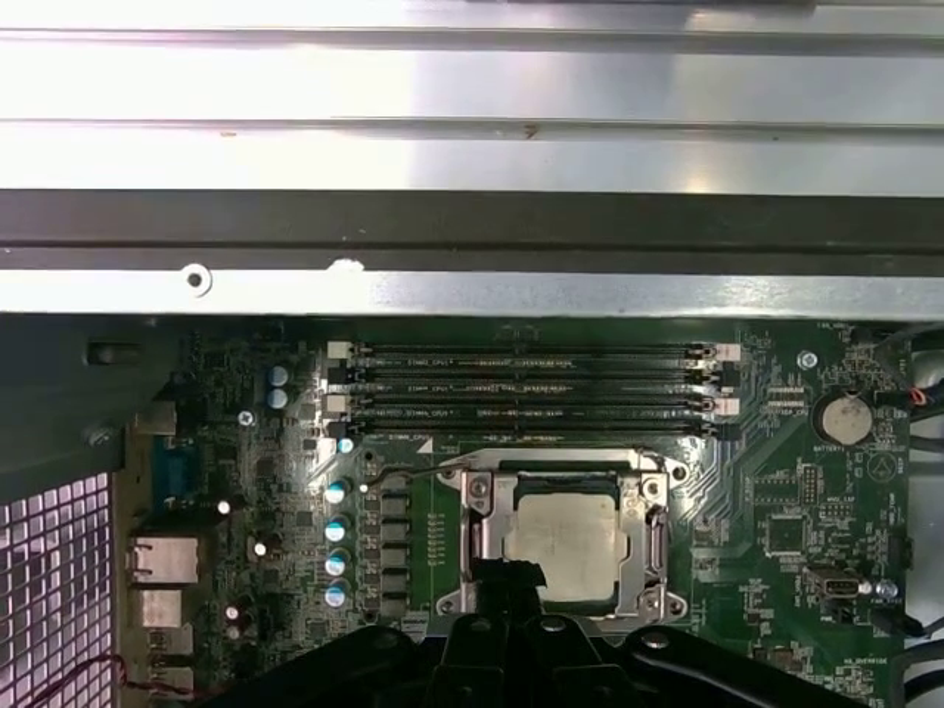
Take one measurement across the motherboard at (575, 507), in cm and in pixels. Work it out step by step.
Actual size ≈ 30.9 cm
Opposite edges: (153, 497), (904, 515)
Size in pixels = sqrt((904 - 153)^2 + (515 - 497)^2) = 751 px
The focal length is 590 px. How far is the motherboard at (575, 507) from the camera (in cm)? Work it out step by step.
Distance = focal length * actual size / size in pixels = 590 * 30.9 / 751 = 24.3 cm
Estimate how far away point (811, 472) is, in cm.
24.2
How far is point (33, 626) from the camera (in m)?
0.17
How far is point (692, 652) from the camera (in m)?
0.10
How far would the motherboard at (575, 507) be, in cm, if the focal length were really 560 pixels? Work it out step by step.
Distance = focal length * actual size / size in pixels = 560 * 30.9 / 751 = 23.0 cm
